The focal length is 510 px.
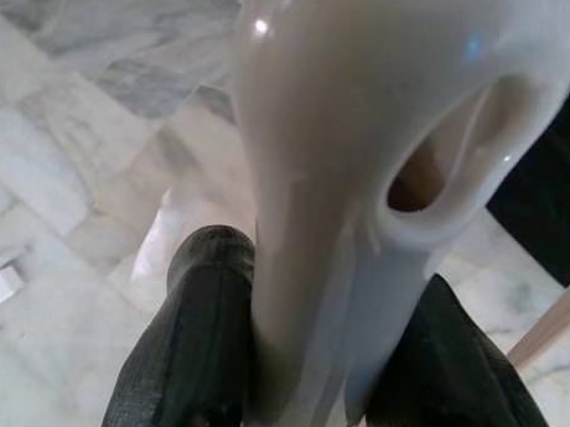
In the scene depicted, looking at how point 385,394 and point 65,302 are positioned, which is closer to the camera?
point 385,394

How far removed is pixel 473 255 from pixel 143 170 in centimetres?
69.3

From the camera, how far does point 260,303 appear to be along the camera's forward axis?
0.210ft

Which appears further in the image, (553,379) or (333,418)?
(553,379)

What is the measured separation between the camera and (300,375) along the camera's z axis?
66 mm

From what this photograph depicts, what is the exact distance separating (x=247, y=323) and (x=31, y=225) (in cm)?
96.6

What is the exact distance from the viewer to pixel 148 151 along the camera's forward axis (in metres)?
1.043

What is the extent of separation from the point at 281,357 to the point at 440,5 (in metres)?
0.046

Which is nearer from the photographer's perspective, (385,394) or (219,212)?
(385,394)

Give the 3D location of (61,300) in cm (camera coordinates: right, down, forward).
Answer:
(-38.7, 15.0, 85.4)

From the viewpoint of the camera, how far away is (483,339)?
0.069 meters

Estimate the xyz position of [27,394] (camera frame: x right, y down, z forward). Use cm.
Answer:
(-40.4, 28.5, 77.0)

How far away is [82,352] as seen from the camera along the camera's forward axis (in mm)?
814

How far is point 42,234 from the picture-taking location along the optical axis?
91.1 centimetres

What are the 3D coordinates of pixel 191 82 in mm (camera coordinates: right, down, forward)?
(-217, -306, 1167)

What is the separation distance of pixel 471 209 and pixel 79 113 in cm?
113.2

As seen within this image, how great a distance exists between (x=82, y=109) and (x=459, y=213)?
1.140m

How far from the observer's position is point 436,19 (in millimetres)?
56

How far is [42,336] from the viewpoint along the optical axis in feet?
2.683

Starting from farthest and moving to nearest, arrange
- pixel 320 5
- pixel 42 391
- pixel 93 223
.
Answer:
pixel 93 223
pixel 42 391
pixel 320 5

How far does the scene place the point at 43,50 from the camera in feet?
3.801

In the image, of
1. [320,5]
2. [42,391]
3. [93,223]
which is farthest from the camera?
[93,223]
